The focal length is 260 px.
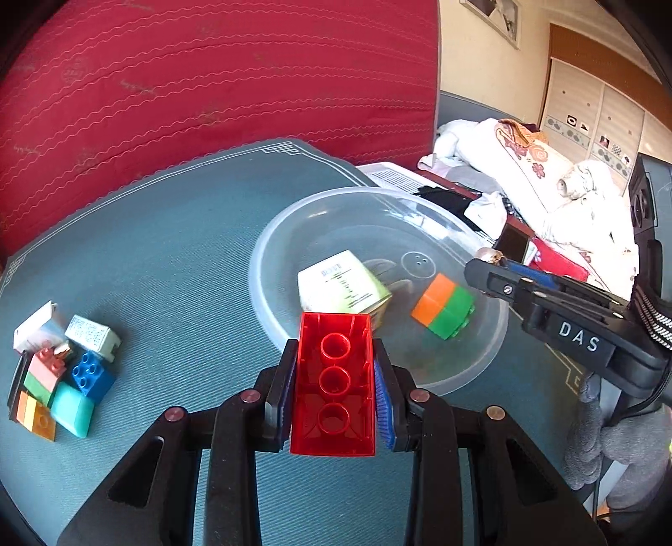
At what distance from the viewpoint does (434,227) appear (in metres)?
0.266

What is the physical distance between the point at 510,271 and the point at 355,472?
15.4 cm

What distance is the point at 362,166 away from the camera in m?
0.712

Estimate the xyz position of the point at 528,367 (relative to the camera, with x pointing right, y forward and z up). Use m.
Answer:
(0.186, 0.180, -0.081)

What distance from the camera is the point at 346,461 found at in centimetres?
13.5

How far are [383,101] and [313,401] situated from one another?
3.003ft

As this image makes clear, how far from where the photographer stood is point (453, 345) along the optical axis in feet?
0.632

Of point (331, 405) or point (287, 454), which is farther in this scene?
point (287, 454)

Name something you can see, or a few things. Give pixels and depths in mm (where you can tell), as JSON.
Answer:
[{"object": "clear plastic bowl", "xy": [269, 252]}, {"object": "teal block", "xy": [72, 410]}, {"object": "teal table mat", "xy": [168, 235], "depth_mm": 268}, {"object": "red brick", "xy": [335, 384], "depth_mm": 101}]

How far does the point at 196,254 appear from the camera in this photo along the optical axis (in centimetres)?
25.0

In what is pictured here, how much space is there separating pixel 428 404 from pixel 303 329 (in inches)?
2.39

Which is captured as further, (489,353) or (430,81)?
(430,81)

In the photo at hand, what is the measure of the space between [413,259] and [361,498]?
21.7 cm

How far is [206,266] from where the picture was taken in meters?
0.238

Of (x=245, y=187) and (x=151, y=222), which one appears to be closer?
(x=151, y=222)

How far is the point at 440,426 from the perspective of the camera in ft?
0.201

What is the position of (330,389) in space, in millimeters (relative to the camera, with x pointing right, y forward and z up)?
(0, 100, -45)

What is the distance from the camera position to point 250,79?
0.450m
